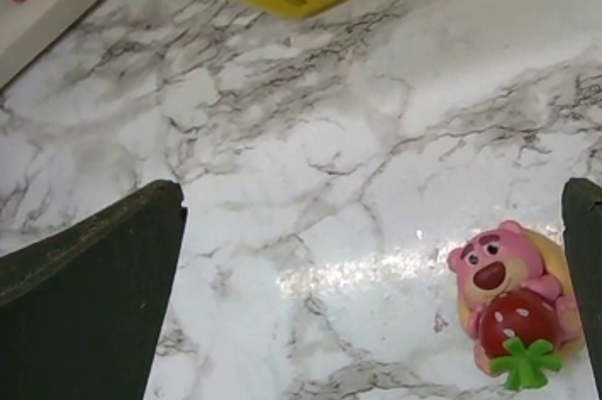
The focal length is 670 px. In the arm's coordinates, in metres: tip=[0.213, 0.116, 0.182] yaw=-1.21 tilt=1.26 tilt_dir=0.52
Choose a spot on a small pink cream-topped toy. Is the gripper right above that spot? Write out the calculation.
Small pink cream-topped toy: pixel (518, 302)
Where the gripper would land: (531, 265)
Gap right in the picture ≈ -0.002 m
Gap up in the picture ≈ -0.015 m
Picture right, in the arm's axes = (cos(yaw), sin(yaw)) = (cos(-1.21), sin(-1.21)) = (0.353, -0.936)
Picture up, in the arm's axes = (-sin(yaw), cos(yaw)) = (0.936, 0.353)
Move = gap right · picture right + gap up · picture up = -0.002 · (0.353, -0.936) + (-0.015) · (0.936, 0.353) = (-0.015, -0.003) m
New position = tip + move = (0.213, 0.116) + (-0.015, -0.003) = (0.198, 0.113) m
Distance to move = √((-0.015)² + (-0.003)²) = 0.015 m
Lined up (within 0.02 m)? 0.015 < 0.02, so yes
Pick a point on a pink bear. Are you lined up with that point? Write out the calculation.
Pink bear: pixel (499, 263)
Where the gripper would land: (531, 265)
Gap right in the picture ≈ -0.011 m
Gap up in the picture ≈ 0.001 m
Picture right, in the arm's axes = (cos(yaw), sin(yaw)) = (cos(-1.21), sin(-1.21)) = (0.353, -0.936)
Picture up, in the arm's axes = (-sin(yaw), cos(yaw)) = (0.936, 0.353)
Move = gap right · picture right + gap up · picture up = -0.011 · (0.353, -0.936) + 0.001 · (0.936, 0.353) = (-0.003, 0.011) m
New position = tip + move = (0.213, 0.116) + (-0.003, 0.011) = (0.210, 0.127) m
Distance to move = √((-0.003)² + 0.011²) = 0.011 m
Lined up (within 0.02 m)? 0.011 < 0.02, so yes
